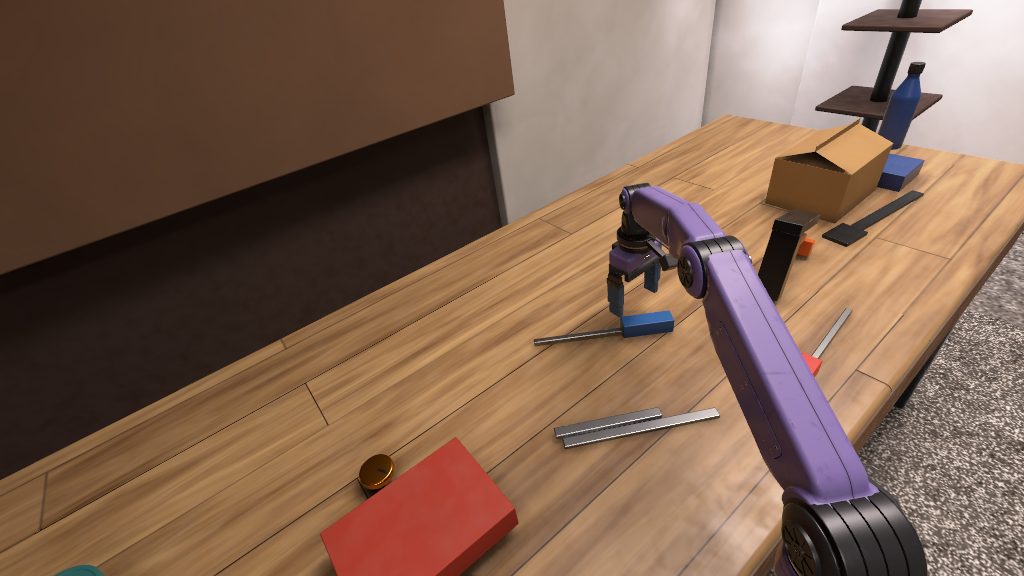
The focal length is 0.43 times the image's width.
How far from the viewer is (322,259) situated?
228.0 centimetres

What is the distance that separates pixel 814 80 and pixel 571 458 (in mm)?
3166

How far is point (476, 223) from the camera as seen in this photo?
2.787 metres

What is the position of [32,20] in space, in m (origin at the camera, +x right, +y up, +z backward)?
(-1.302, 0.726, -1.234)

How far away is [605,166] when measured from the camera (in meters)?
3.176

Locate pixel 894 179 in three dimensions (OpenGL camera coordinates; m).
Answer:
(1.011, 0.287, -1.202)

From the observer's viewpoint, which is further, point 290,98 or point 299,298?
point 299,298

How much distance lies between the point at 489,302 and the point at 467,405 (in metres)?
0.296

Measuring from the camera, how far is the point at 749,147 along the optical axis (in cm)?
155.0

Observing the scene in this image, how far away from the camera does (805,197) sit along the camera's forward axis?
1.158 metres

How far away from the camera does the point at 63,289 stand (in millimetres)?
1708

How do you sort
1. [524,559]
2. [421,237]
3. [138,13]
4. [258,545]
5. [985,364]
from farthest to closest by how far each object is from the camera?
[421,237]
[985,364]
[138,13]
[258,545]
[524,559]

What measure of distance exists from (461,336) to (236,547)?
51.4cm

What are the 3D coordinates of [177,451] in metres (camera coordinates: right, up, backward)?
(-0.616, -0.301, -0.837)

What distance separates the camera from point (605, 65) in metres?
2.788

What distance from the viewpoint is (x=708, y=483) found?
0.662 m

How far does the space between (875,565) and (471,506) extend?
43.3cm

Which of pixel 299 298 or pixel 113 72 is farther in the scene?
pixel 299 298

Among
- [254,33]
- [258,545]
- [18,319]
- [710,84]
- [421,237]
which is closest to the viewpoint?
[258,545]

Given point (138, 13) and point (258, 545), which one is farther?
point (138, 13)

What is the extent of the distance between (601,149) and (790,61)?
1.343 metres

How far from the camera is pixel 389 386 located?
2.939ft

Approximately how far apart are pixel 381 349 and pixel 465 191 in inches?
70.60
